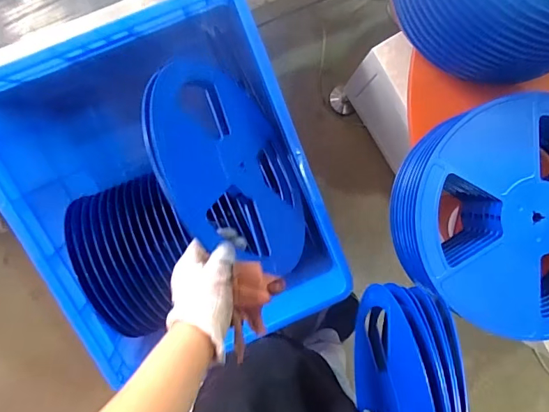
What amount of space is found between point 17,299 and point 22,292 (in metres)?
0.021

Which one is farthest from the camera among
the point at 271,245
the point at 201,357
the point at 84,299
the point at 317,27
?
the point at 317,27

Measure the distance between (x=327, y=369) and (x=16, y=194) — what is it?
0.626 metres

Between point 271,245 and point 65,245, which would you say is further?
point 65,245

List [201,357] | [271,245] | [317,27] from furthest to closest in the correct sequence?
[317,27] > [271,245] > [201,357]

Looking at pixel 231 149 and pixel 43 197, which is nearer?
pixel 231 149

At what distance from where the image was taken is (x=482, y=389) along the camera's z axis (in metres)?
1.237

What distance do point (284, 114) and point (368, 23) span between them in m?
0.580

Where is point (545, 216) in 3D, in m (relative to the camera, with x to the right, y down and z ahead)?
(0.357, 0.014, 0.540)

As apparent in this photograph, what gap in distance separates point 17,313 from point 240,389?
36.10 inches

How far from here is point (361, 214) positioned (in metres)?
1.175

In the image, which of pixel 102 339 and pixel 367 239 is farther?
pixel 367 239

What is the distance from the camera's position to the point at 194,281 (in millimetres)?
465

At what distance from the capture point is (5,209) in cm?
71.5

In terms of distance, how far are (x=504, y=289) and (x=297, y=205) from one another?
34.1 centimetres

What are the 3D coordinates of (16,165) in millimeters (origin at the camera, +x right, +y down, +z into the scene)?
(-448, -71, 791)

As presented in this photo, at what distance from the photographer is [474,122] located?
544 mm

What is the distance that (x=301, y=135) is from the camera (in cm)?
120.5

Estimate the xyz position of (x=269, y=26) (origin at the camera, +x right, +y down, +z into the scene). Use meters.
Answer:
(-0.012, -0.480, 1.159)

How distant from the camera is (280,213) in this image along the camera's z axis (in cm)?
65.5

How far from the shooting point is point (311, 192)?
77.3 centimetres

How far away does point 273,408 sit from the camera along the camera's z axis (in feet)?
1.819

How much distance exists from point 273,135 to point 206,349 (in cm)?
41.5
